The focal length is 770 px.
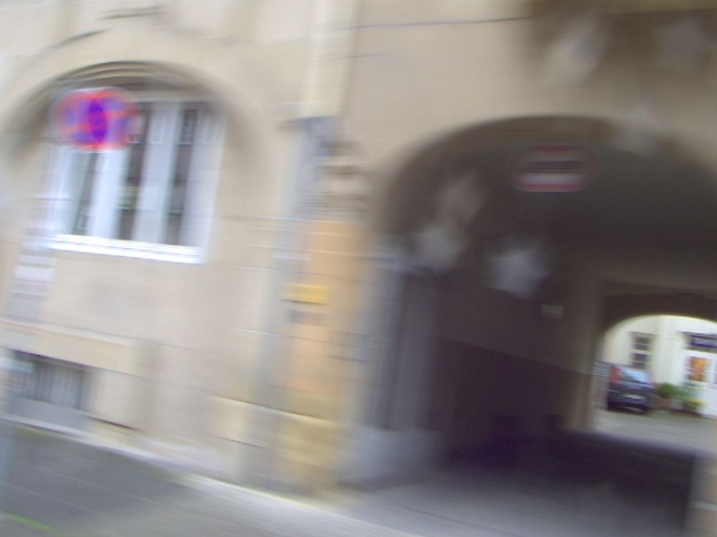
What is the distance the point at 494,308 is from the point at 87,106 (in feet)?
23.6

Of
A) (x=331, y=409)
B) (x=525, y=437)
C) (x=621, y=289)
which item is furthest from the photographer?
(x=621, y=289)

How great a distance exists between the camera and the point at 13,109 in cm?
891

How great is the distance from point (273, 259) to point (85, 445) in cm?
282

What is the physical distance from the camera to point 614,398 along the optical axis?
2495cm

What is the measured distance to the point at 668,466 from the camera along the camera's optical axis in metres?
12.5

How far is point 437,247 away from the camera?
365 inches

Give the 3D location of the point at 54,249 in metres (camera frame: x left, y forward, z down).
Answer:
(3.35, 8.65, -0.19)

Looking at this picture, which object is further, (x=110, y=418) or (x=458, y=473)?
(x=458, y=473)

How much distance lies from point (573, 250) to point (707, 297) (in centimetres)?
431

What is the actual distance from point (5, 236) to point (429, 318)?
4.99m

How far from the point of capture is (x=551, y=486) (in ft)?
28.2

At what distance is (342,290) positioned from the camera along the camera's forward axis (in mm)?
6538

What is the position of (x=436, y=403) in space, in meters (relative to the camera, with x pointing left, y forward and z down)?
(-0.86, 8.34, 1.42)

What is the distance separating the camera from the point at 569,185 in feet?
20.9

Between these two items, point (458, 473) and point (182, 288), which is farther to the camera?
point (458, 473)

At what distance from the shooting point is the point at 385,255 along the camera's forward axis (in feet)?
22.8

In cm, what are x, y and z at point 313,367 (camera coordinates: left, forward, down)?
(38, 650, 81)

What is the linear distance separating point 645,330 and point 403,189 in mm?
24976

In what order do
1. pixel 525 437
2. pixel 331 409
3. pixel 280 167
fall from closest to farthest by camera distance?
pixel 331 409 < pixel 280 167 < pixel 525 437

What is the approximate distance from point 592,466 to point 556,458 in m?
0.53

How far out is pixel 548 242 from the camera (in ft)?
43.9
